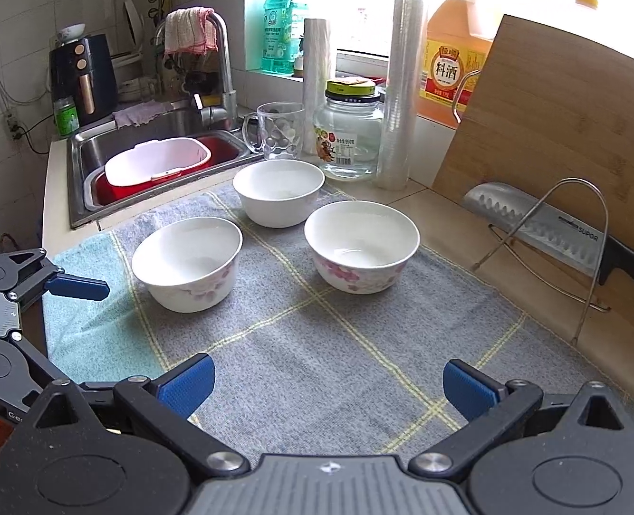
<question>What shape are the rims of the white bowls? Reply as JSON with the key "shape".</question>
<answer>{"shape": "round"}</answer>
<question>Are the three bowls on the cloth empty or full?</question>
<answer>Empty</answer>
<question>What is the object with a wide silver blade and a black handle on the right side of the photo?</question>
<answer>A kitchen knife (cleaver)</answer>
<question>what depth is point <595, 260> at
Answer in inches. Leave out the unit.</question>
<answer>11</answer>
<question>So which is further, the sink at <104, 151> or the jar at <349, 137>?</question>
<answer>sink</answer>
